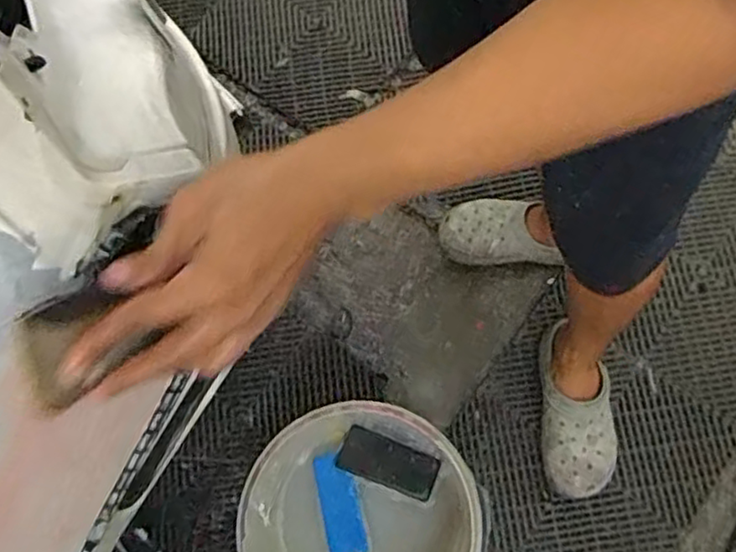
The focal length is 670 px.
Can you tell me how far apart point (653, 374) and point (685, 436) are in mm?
115

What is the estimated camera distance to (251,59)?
4.592 ft

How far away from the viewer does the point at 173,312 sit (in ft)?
1.216

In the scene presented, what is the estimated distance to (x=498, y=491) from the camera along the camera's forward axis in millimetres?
1119

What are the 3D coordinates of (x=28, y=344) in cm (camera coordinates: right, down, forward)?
(-18.2, 3.7, 36.6)

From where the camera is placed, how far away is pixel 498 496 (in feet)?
3.659

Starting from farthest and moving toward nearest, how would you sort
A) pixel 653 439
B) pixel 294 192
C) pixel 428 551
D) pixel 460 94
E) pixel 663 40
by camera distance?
pixel 653 439 > pixel 428 551 > pixel 294 192 > pixel 460 94 > pixel 663 40

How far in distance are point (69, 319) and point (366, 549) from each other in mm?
710

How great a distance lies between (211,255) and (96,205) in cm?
8.2

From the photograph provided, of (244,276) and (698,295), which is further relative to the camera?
(698,295)

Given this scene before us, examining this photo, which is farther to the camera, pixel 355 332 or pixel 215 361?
pixel 355 332

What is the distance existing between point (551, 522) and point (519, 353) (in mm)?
288

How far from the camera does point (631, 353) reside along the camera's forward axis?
116.3 cm

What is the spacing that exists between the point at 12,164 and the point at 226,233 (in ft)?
0.362

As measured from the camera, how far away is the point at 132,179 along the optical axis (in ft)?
1.372

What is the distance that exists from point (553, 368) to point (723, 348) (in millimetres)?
329

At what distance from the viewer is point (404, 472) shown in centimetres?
98.6

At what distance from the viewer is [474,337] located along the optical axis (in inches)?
47.50

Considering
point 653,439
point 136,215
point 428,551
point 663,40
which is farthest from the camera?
point 653,439

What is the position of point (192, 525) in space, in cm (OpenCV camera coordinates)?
(-29.2, 41.6, 112.6)

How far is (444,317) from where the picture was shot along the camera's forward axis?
122.0 centimetres

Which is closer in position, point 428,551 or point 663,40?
point 663,40

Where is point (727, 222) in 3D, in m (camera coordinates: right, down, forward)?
(0.669, -0.100, 1.227)
